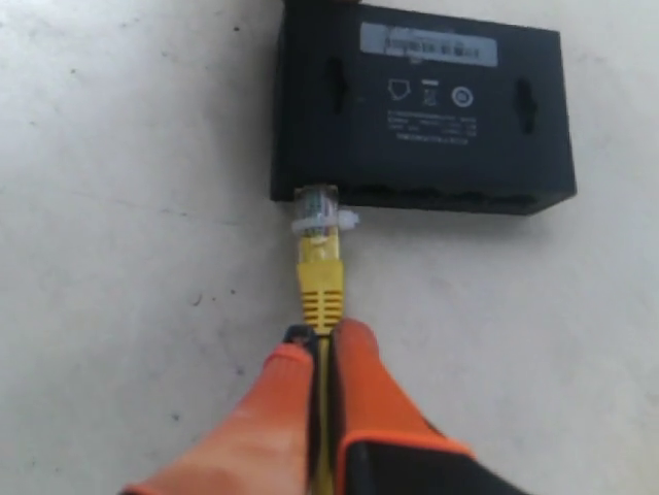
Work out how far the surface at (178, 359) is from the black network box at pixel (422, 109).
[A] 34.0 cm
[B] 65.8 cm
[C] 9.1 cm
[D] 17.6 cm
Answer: C
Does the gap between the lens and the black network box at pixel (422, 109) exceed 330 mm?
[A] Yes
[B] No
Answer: B
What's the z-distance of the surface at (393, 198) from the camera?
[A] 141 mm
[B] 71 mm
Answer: A
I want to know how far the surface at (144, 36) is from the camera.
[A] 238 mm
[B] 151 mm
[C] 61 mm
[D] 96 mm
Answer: B
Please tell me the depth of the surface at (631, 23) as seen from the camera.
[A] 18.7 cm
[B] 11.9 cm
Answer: A
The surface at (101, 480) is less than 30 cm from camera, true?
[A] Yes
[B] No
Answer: A
